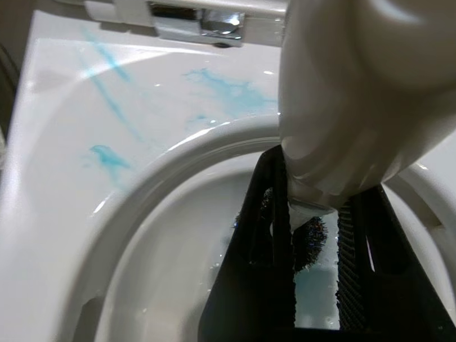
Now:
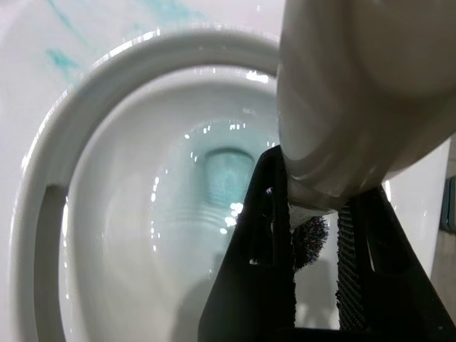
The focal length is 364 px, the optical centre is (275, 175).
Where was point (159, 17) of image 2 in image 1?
[228, 106]
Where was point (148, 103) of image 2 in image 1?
[201, 191]
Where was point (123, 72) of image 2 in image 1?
[180, 166]
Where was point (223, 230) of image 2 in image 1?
hidden
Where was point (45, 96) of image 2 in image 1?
[87, 203]
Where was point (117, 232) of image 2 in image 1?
[156, 341]
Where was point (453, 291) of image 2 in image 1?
out of view
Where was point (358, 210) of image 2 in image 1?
on the gripper
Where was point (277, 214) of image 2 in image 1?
on the gripper
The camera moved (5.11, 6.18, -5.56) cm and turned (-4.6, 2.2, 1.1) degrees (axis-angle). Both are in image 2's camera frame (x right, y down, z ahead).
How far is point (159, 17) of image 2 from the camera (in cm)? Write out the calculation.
Match in image 1: (228, 106)
Lens distortion: small
With the camera's turn undone = (228, 106) rotated by (4.6, -2.2, -1.1) degrees = (211, 76)
Parallax in y = 76 - 17 = 59 px
Pixels from centre = 76 - 175 = -99 px
Depth = (focal length · move down - pixels from centre · move ahead) / parallax = (364 · 6.18 - (-99) · (-5.56)) / 59 = (2249.52 - 550.44) / 59 = 1699.08 / 59 = 28.8 cm
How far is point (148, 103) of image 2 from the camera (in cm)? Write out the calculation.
Match in image 1: (201, 191)
Lens distortion: small
With the camera's turn undone = (201, 191) rotated by (4.6, -2.2, -1.1) degrees = (186, 163)
Parallax in y = 163 - 103 = 60 px
Pixels from centre = 163 - 175 = -12 px
Depth = (focal length · move down - pixels from centre · move ahead) / parallax = (364 · 6.18 - (-12) · (-5.56)) / 60 = (2249.52 - 66.72) / 60 = 2182.8 / 60 = 36.4 cm
